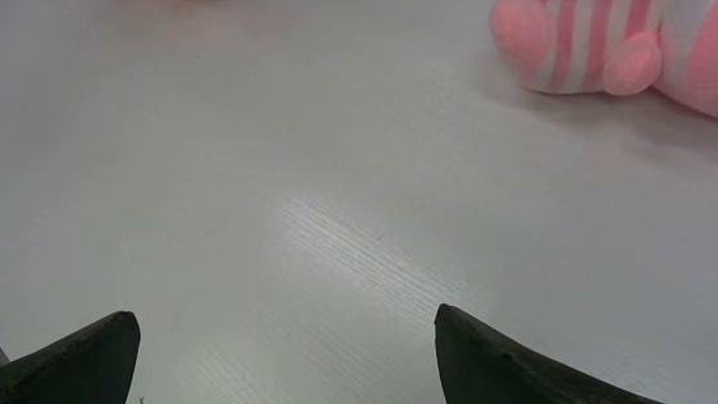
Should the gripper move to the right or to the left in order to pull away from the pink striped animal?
Left.
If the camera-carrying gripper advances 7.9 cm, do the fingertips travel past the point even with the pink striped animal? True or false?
False.
